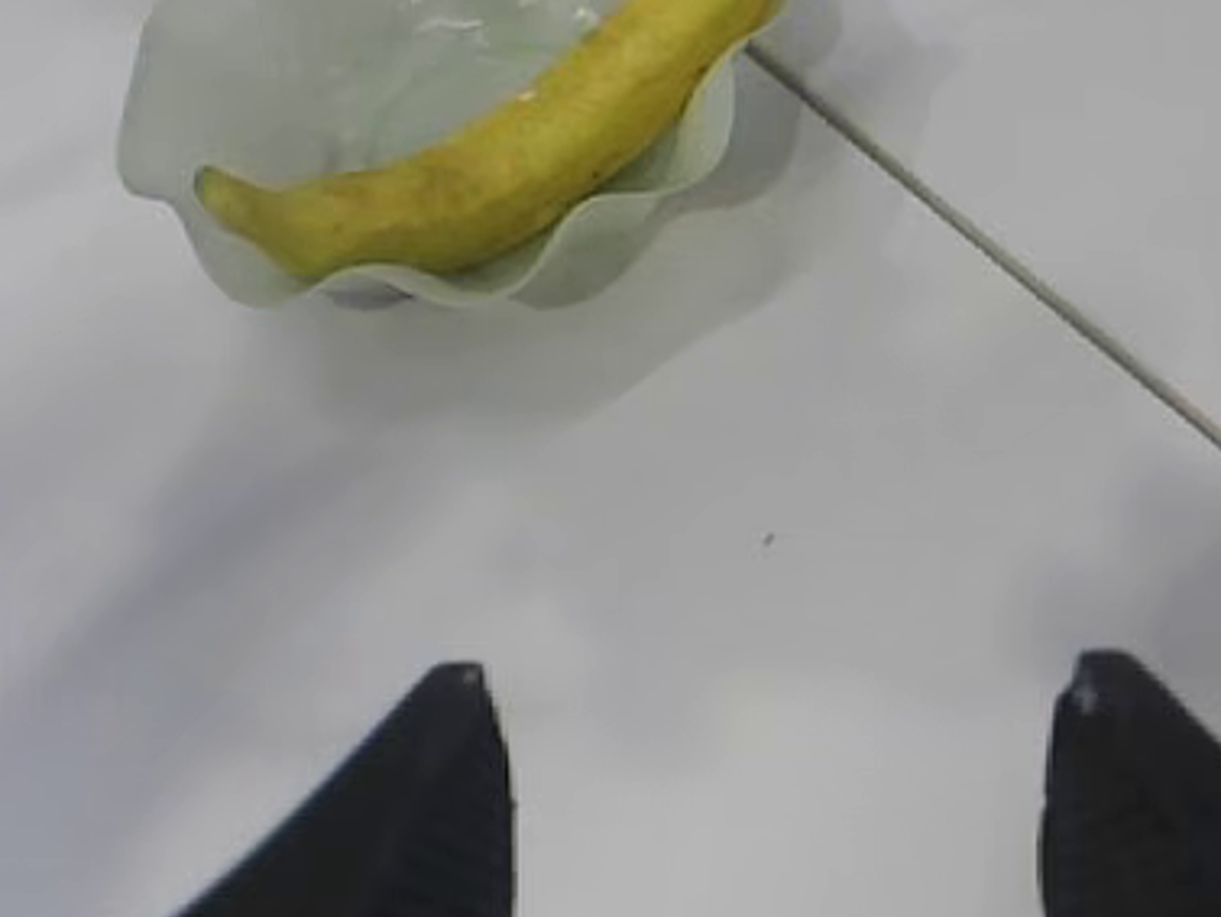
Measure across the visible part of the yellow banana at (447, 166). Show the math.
Physical span ≈ 17.0 cm
Edges: (266, 251), (762, 21)
Span in the image = sqrt((762 - 266)^2 + (251 - 21)^2) = 547 px
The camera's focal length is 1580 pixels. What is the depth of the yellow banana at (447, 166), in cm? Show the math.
Distance from the camera = focal length * physical span / span in the image = 1580 * 17.0 / 547 = 49.1 cm
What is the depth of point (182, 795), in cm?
44.5
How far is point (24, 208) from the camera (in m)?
0.588
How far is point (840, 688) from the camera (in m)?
0.432
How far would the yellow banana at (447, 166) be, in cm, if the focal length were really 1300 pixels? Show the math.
Distance from the camera = focal length * physical span / span in the image = 1300 * 17.0 / 547 = 40.4 cm
